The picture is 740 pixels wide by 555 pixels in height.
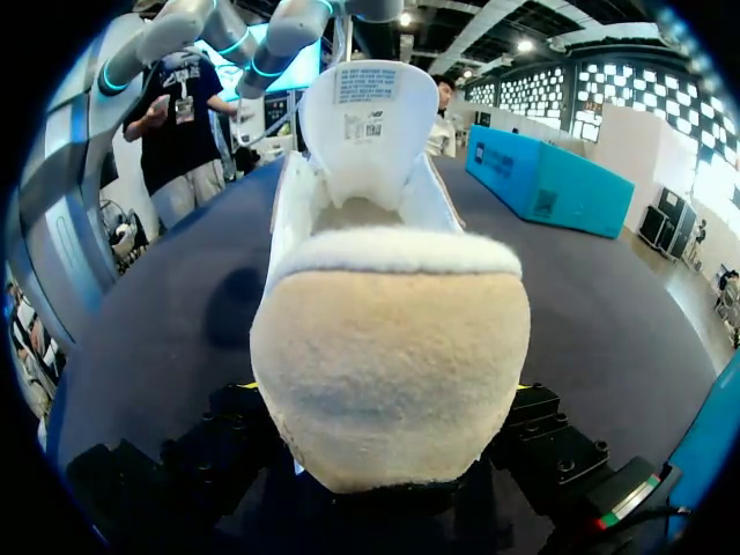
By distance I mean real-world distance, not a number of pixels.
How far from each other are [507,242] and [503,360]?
0.926 feet

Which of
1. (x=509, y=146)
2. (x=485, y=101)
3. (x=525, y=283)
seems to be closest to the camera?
(x=525, y=283)

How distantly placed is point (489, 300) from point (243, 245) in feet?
0.97

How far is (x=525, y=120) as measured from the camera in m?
4.40

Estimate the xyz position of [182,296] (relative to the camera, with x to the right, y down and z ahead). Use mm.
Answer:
(-213, 13, 188)

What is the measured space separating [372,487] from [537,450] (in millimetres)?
48

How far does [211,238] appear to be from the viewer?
27.9 centimetres

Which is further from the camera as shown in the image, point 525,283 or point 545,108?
point 545,108

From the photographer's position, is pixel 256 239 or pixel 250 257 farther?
pixel 256 239

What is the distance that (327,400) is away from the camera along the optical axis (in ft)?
0.15

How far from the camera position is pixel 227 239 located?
0.28 m

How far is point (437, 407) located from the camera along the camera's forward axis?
48mm

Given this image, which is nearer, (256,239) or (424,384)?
(424,384)

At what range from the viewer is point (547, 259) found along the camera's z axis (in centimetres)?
26.4

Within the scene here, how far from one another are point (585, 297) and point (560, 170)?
0.23 meters

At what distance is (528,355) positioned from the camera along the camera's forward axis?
15.5 centimetres

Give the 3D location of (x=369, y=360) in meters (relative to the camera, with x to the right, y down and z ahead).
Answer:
(-0.003, 0.015, 0.047)

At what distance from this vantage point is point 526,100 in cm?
423.3

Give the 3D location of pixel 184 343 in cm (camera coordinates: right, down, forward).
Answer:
(-16.7, 4.9, 14.5)

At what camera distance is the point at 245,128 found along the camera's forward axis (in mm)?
3200

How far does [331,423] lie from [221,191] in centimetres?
63.6

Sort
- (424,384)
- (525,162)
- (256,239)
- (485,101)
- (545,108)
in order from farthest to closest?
1. (485,101)
2. (545,108)
3. (525,162)
4. (256,239)
5. (424,384)
